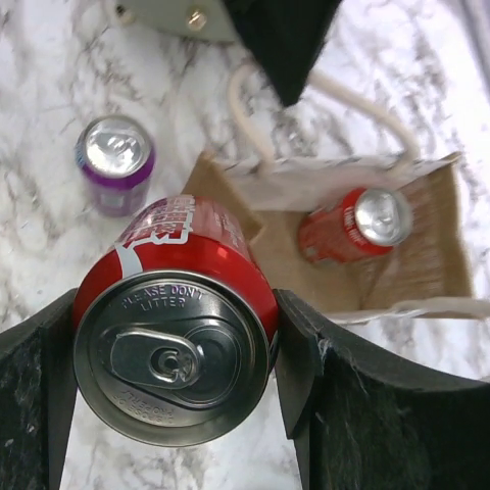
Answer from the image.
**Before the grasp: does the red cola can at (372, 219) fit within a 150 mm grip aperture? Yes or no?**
yes

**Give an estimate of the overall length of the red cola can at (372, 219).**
I make the red cola can at (372, 219) about 120 mm.

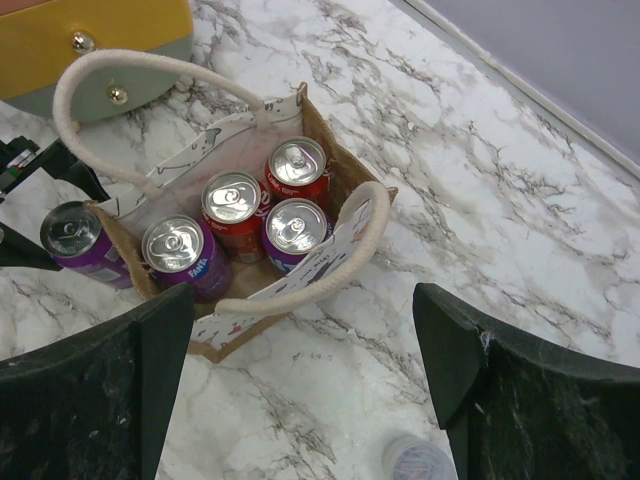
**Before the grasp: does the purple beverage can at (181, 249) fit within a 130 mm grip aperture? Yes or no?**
yes

